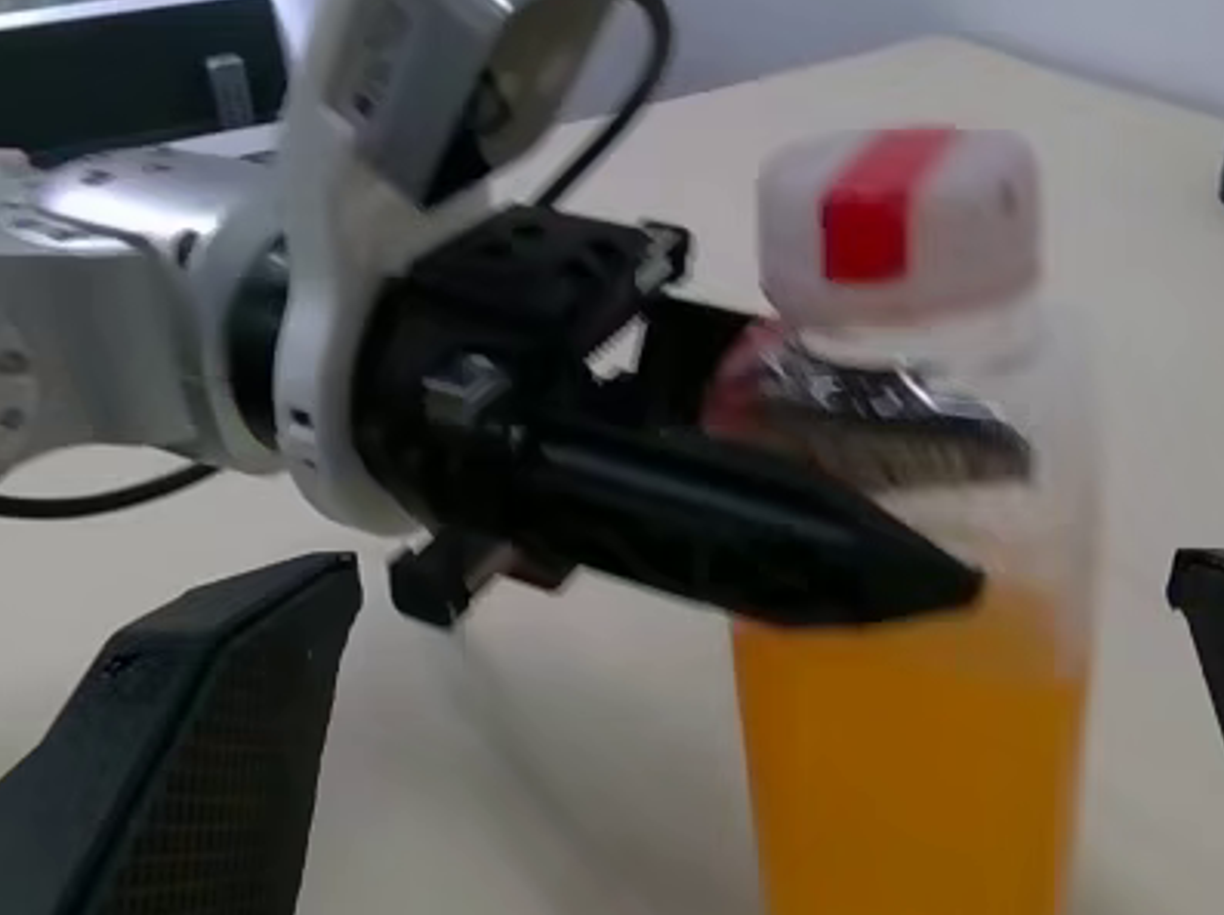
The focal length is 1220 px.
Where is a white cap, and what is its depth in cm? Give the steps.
Position in the image: (883, 226)
Edges: (760, 234), (1040, 217)
Apparent size = sqrt((1040 - 760)**2 + (234 - 217)**2) = 281 px
Actual size ~ 3.7 cm
Distance from the camera = focal length * actual size / apparent size = 1220 * 3.7 / 281 = 16.1 cm
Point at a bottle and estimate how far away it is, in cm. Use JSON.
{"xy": [911, 368], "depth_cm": 16.4}
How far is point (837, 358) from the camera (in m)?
0.168
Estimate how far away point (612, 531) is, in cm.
18.8
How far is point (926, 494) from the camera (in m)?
0.168
